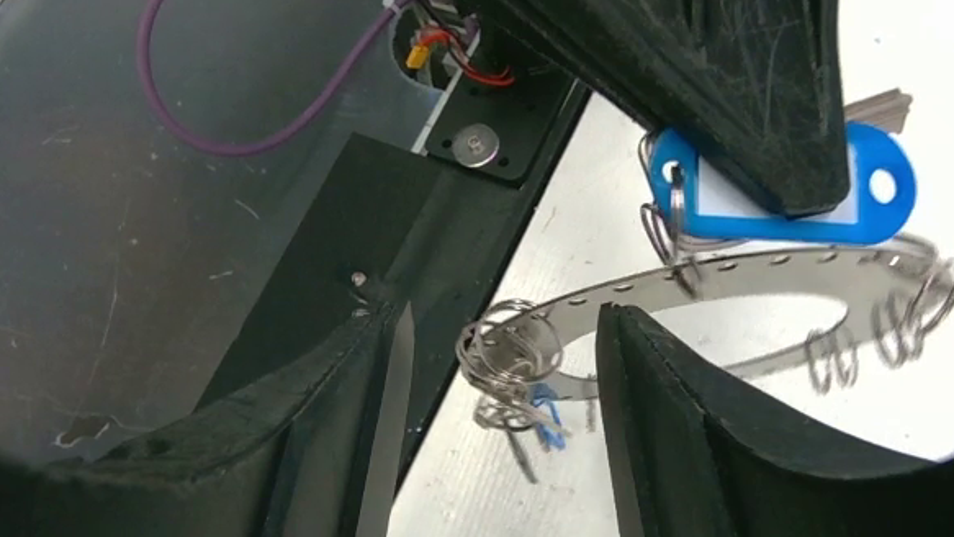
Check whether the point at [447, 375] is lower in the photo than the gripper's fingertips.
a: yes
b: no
a
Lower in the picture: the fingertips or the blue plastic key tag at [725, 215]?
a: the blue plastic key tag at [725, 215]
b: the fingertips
b
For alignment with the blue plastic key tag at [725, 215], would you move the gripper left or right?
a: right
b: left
a
